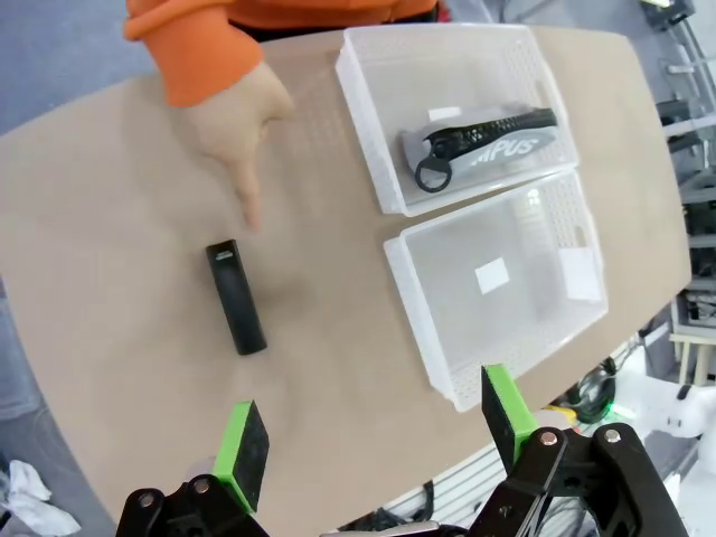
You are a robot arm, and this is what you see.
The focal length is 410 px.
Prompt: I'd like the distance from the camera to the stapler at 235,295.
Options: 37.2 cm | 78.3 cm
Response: 37.2 cm

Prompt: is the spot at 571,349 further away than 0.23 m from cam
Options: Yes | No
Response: Yes

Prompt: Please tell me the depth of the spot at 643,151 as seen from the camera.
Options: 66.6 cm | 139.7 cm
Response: 66.6 cm

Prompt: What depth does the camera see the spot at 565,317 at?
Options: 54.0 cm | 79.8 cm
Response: 54.0 cm

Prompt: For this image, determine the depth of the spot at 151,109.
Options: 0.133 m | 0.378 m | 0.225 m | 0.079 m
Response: 0.378 m

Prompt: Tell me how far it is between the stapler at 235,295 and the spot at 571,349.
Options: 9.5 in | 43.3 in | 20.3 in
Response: 20.3 in

